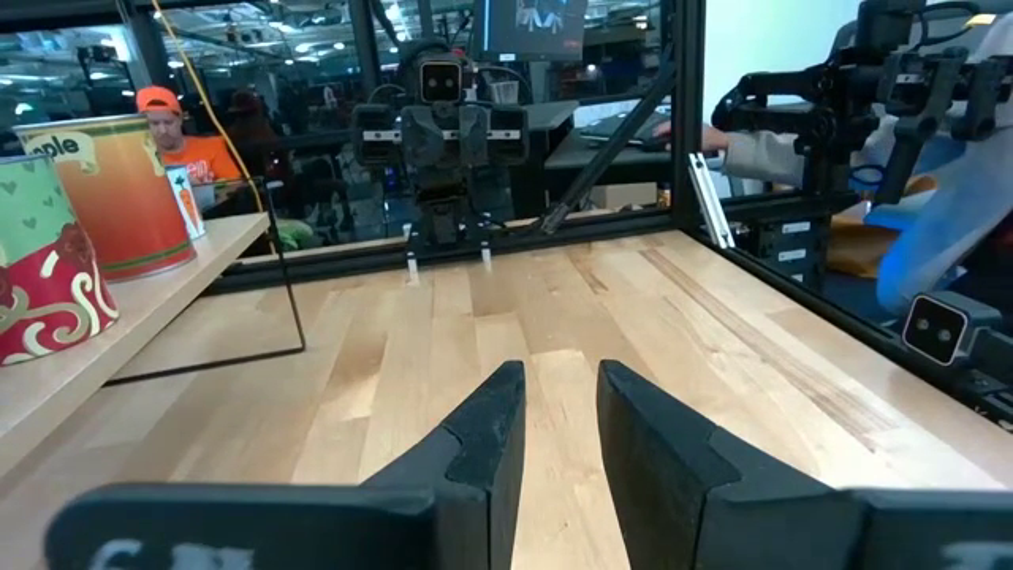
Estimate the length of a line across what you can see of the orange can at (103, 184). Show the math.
Real size ≈ 9.7 cm
Endpoints: (78, 120), (139, 276)
Size in pixels = √((139 - 78)² + (276 - 120)²) = 168 px
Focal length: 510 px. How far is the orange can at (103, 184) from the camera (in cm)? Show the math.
Depth = focal length × real size / size in pixels = 510 × 9.7 / 168 = 29.4 cm
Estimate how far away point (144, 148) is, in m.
0.324
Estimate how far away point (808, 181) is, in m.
0.811
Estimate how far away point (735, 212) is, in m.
0.790
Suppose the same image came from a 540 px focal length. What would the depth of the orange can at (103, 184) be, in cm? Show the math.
Depth = focal length × real size / size in pixels = 540 × 9.7 / 168 = 31.2 cm
